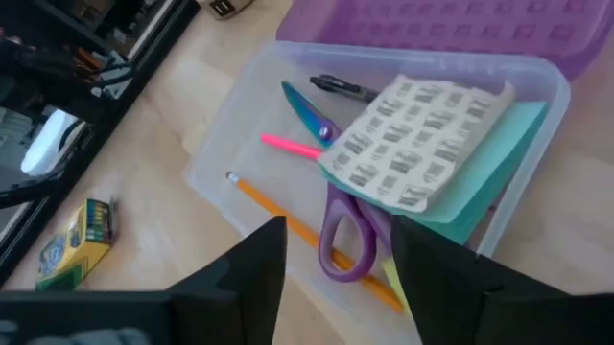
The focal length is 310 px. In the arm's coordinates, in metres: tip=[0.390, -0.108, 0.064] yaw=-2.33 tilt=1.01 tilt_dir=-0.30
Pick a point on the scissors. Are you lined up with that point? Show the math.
Scissors: at (371, 219)
Going straight down, the gripper lands at: (406, 263)
Gap right in the picture ≈ -0.007 m
Gap up in the picture ≈ 0.019 m
Picture right, in the arm's axes = (cos(yaw), sin(yaw)) = (cos(-2.33), sin(-2.33)) = (-0.688, -0.725)
Picture up, in the arm's axes = (-sin(yaw), cos(yaw)) = (0.725, -0.688)
Move = gap right · picture right + gap up · picture up = -0.007 · (-0.688, -0.725) + 0.019 · (0.725, -0.688) = (0.019, -0.008) m
Target = tip + move = (0.390, -0.108) + (0.019, -0.008) = (0.409, -0.116) m
Distance to move = √(0.019² + (-0.008)²) = 0.021 m
Lined up (within 0.02 m)? 0.021 ≥ 0.02, so no
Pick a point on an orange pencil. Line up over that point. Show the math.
Orange pencil: at (385, 293)
Going straight down, the gripper lands at: (406, 263)
Gap right in the picture ≈ -0.010 m
Gap up in the picture ≈ -0.014 m
Picture right, in the arm's axes = (cos(yaw), sin(yaw)) = (cos(-2.33), sin(-2.33)) = (-0.688, -0.725)
Picture up, in the arm's axes = (-sin(yaw), cos(yaw)) = (0.725, -0.688)
Move = gap right · picture right + gap up · picture up = -0.010 · (-0.688, -0.725) + (-0.014) · (0.725, -0.688) = (-0.003, 0.017) m
Target = tip + move = (0.390, -0.108) + (-0.003, 0.017) = (0.387, -0.091) m
Distance to move = √((-0.003)² + 0.017²) = 0.017 m
Lined up already (within 0.02 m)? 0.017 < 0.02, so yes
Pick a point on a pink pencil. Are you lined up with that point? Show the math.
Pink pencil: at (280, 143)
Going straight down, the gripper lands at: (406, 263)
Gap right in the picture ≈ -0.078 m
Gap up in the picture ≈ 0.098 m
Picture right, in the arm's axes = (cos(yaw), sin(yaw)) = (cos(-2.33), sin(-2.33)) = (-0.688, -0.725)
Picture up, in the arm's axes = (-sin(yaw), cos(yaw)) = (0.725, -0.688)
Move = gap right · picture right + gap up · picture up = -0.078 · (-0.688, -0.725) + 0.098 · (0.725, -0.688) = (0.125, -0.011) m
Target = tip + move = (0.390, -0.108) + (0.125, -0.011) = (0.515, -0.119) m
Distance to move = √(0.125² + (-0.011)²) = 0.125 m
Lined up (within 0.02 m)? 0.125 ≥ 0.02, so no
